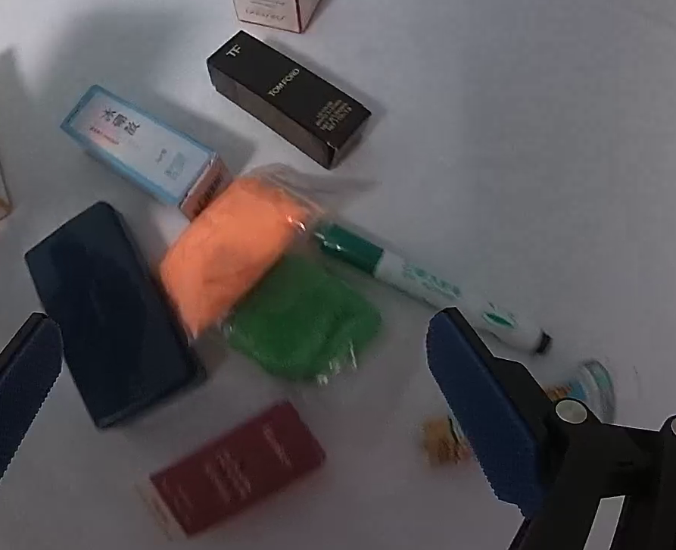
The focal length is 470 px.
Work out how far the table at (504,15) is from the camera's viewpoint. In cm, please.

Depth: 23.5 centimeters.

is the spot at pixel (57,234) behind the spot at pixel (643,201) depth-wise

No

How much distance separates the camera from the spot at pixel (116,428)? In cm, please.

Depth: 18.4 centimeters.

